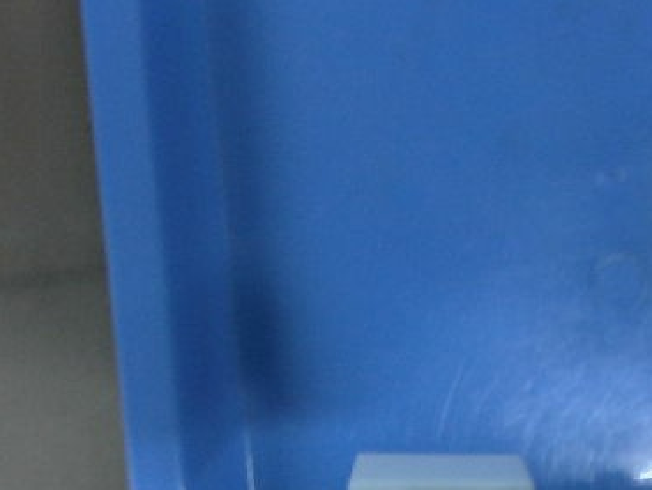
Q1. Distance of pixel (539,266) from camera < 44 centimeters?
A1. yes

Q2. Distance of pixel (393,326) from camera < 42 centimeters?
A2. yes

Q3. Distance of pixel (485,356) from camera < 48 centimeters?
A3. yes

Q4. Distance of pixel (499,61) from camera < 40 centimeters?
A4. yes

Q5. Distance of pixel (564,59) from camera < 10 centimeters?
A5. no

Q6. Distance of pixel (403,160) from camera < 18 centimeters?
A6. no

